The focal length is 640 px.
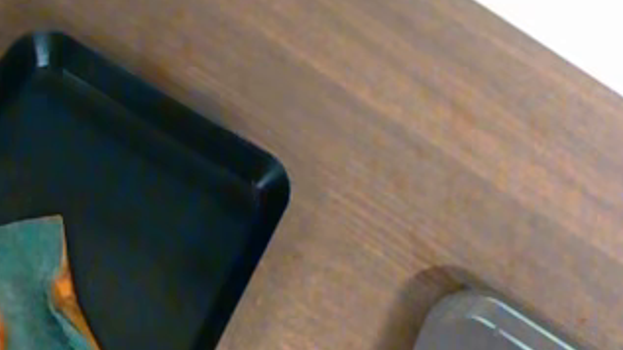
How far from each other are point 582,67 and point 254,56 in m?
0.291

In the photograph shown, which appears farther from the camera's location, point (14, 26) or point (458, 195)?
point (458, 195)

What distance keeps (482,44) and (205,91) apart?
242 millimetres

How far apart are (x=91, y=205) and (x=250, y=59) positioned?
0.158m

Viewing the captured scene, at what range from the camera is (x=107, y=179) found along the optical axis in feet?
1.267

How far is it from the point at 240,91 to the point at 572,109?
0.283 meters

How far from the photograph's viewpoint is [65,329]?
0.332m

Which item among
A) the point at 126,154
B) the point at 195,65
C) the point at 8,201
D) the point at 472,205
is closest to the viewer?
the point at 8,201

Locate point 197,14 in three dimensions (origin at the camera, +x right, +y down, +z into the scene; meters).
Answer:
(-0.083, -0.116, 0.455)

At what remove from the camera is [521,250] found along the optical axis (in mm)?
486

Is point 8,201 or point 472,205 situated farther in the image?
point 472,205

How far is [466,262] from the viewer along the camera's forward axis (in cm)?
46.4

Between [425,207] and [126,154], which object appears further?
[425,207]

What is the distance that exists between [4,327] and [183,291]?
104 mm

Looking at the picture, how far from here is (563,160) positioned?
1.740ft

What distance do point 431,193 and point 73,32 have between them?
27.5 cm

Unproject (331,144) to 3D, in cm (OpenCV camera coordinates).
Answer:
(1.2, -2.2, 45.8)

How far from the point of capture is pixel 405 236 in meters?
0.454

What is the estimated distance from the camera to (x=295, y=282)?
0.412 meters

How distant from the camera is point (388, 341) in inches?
16.59

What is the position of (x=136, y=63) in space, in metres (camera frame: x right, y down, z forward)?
(-0.120, -0.076, 0.424)

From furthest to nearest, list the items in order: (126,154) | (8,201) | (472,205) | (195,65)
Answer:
(472,205) → (195,65) → (126,154) → (8,201)

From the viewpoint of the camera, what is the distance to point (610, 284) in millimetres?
504
